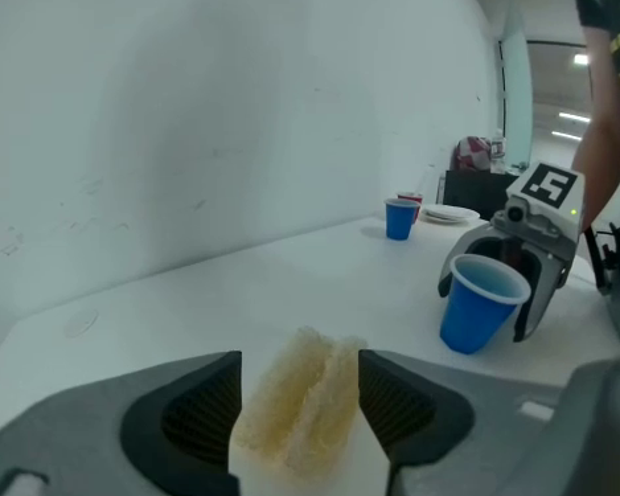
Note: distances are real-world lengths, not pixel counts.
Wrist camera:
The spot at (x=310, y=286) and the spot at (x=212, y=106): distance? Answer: ~33.6 cm
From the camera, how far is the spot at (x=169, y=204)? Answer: About 29.2 cm from the camera.
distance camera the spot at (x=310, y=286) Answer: That's 27.8 cm.
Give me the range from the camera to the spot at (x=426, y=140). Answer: Somewhere near 65.6 cm.
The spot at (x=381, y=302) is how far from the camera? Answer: Depth: 24.2 cm.
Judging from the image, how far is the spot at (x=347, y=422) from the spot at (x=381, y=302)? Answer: Somewhere around 14.9 cm.
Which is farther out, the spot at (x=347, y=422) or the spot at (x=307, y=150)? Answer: The spot at (x=307, y=150), I'd say.
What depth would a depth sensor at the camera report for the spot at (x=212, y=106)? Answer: The camera is 27.7 cm from the spot at (x=212, y=106).
